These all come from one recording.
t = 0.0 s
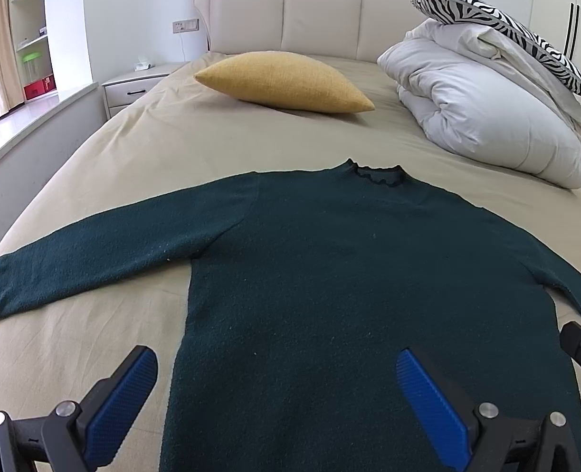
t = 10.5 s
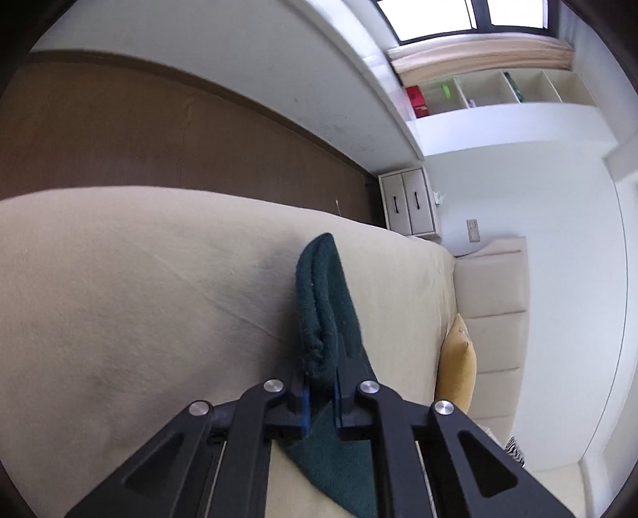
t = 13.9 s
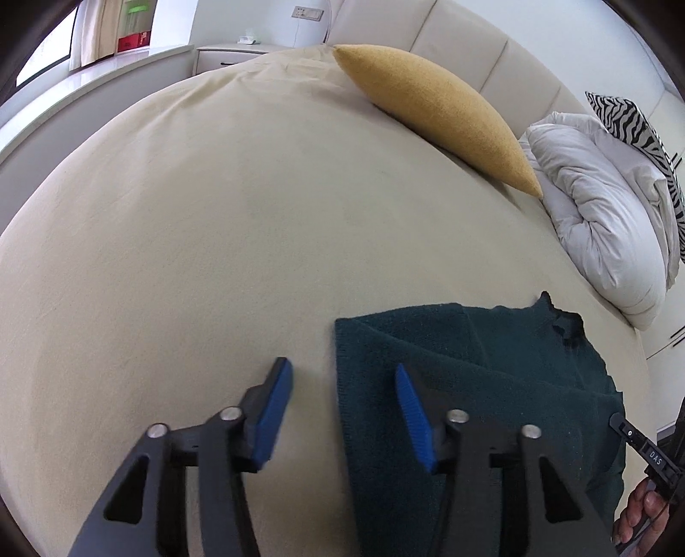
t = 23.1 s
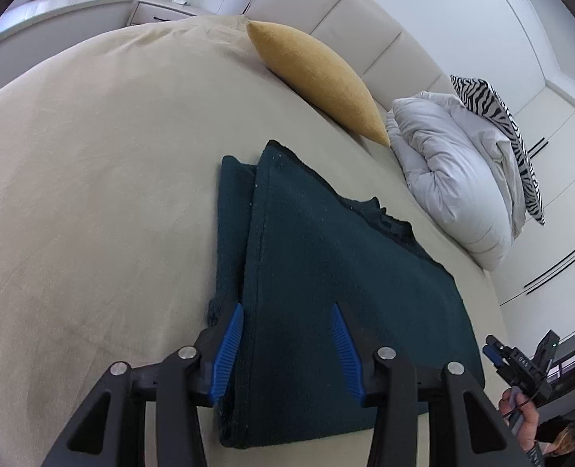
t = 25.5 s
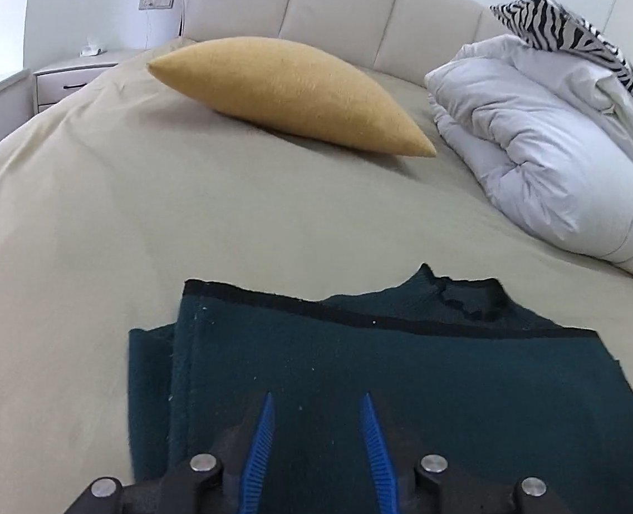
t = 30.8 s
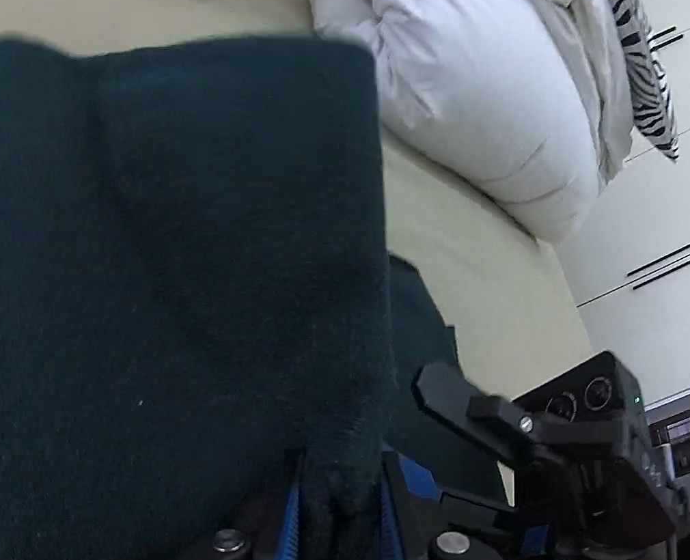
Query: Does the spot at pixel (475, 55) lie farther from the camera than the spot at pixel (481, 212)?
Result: no
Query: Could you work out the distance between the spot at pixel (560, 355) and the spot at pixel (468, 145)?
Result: The actual distance between the spot at pixel (560, 355) and the spot at pixel (468, 145) is close to 0.366 m.
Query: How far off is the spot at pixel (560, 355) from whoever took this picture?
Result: The z-distance from the camera to the spot at pixel (560, 355) is 0.587 m.
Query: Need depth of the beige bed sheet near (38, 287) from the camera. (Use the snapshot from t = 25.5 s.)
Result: From where the picture was taken, the beige bed sheet near (38, 287) is about 0.169 m away.
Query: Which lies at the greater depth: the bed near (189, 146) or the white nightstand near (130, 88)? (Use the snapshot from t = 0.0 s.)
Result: Comparing the bed near (189, 146) with the white nightstand near (130, 88), the object at greater depth is the white nightstand.
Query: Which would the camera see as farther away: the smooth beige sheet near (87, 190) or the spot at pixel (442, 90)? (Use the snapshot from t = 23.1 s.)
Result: When the smooth beige sheet near (87, 190) and the spot at pixel (442, 90) are compared by camera distance, the farther is the spot at pixel (442, 90).
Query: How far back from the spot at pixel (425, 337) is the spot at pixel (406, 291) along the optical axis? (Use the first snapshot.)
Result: Behind the spot at pixel (425, 337), at a greater camera distance, sits the spot at pixel (406, 291), by 0.038 m.
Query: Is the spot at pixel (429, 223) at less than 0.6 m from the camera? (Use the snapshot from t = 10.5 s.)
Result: no
